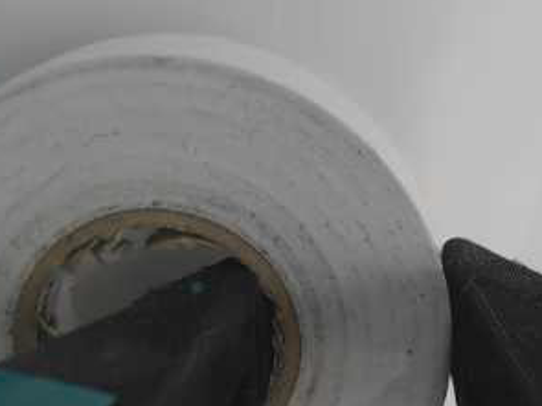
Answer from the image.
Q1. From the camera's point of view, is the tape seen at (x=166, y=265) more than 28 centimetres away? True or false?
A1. false

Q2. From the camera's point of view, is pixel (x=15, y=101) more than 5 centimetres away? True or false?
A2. true

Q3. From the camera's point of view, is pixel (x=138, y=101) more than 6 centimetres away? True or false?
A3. true

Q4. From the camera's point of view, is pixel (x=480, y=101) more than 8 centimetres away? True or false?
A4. true

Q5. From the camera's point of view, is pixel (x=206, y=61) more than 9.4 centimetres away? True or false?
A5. true

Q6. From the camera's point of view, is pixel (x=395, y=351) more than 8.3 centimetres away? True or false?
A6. true

